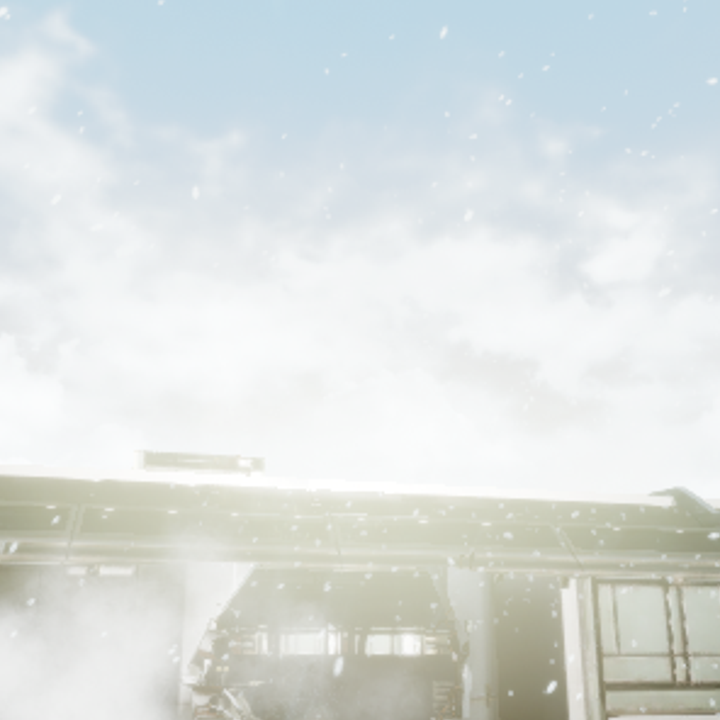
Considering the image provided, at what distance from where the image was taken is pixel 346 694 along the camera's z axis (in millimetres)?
17255

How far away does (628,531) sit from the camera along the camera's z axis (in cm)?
1313

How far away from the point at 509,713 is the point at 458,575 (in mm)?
2111

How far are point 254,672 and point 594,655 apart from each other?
9243 millimetres

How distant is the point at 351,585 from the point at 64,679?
8.88m

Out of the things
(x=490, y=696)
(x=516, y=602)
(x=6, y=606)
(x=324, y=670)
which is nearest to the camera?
(x=6, y=606)

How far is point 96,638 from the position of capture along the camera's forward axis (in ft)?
30.3

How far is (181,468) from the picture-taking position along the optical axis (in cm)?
1567

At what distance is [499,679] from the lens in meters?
10.2

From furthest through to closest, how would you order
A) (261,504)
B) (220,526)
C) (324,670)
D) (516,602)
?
(324,670) > (220,526) > (261,504) > (516,602)

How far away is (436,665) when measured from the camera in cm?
1814

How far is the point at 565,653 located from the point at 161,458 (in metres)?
8.85

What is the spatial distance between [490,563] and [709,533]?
15.7ft

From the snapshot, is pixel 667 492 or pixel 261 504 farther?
pixel 667 492

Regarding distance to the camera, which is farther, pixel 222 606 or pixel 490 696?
pixel 490 696

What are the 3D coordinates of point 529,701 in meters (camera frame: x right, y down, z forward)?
(2.27, 4.71, 10.15)

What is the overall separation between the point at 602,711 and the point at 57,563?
749 cm

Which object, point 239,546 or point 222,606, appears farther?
point 239,546

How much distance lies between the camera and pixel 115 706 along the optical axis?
8983 millimetres

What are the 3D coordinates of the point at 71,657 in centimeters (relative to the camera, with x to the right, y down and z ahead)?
(-355, 374, 910)

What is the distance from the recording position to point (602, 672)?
10427mm

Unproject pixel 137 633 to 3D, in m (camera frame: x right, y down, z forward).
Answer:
(-2.70, 3.39, 9.02)

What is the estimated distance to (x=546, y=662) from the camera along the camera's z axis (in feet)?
34.1
